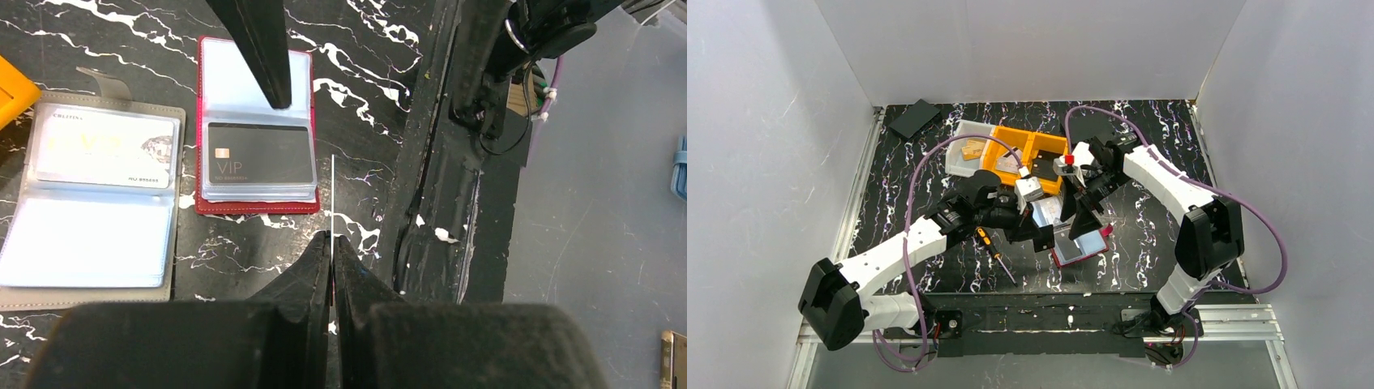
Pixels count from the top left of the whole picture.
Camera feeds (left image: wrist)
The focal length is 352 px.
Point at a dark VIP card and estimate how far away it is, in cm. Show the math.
Location: (261, 153)
Endpoints: (208, 153), (310, 153)
Apparent span = 310 - 208 = 102 px
Physical span ≈ 8.5 cm
Distance from the camera = focal length · physical span / apparent span = 352 · 8.5 / 102 = 29.3 cm
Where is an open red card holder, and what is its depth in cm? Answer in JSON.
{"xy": [235, 89], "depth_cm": 29.7}
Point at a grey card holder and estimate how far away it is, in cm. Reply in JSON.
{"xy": [89, 243], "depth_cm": 23.8}
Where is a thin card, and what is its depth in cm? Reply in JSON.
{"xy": [332, 194], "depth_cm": 32.0}
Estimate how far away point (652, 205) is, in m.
0.486
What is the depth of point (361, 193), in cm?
33.9
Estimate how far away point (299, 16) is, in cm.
35.3
